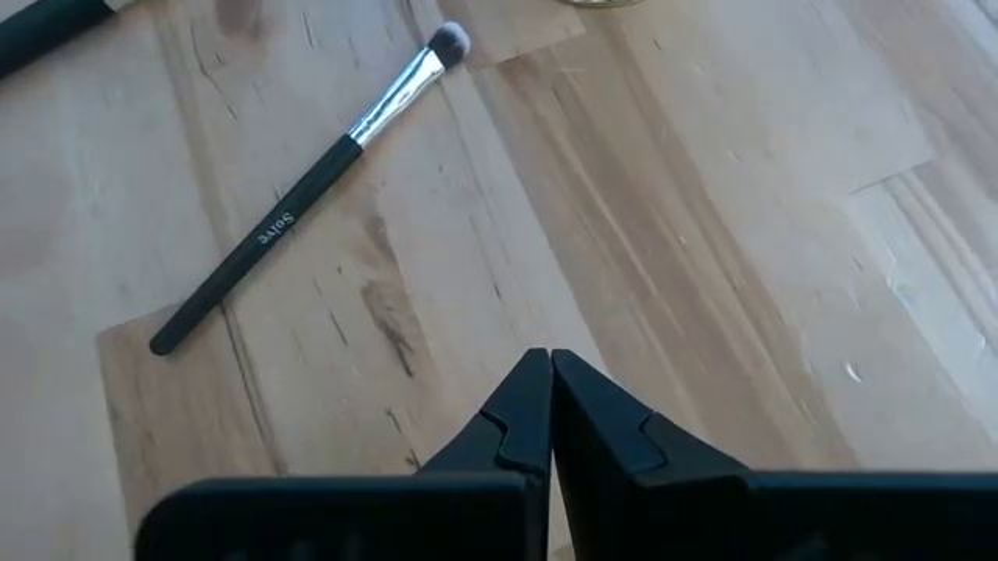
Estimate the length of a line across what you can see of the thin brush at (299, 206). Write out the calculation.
True size ≈ 13.7 cm
Edge pixels: (162, 355), (463, 30)
Size in pixels = √((463 - 162)² + (355 - 30)²) = 443 px
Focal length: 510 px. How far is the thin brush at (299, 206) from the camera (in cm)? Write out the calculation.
Distance from the camera = focal length × true size / size in pixels = 510 × 13.7 / 443 = 15.8 cm
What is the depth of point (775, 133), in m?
0.164
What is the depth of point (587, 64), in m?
0.173
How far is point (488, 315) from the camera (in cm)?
14.8
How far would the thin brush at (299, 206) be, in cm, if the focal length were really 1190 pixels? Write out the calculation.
Distance from the camera = focal length × true size / size in pixels = 1190 × 13.7 / 443 = 36.8 cm
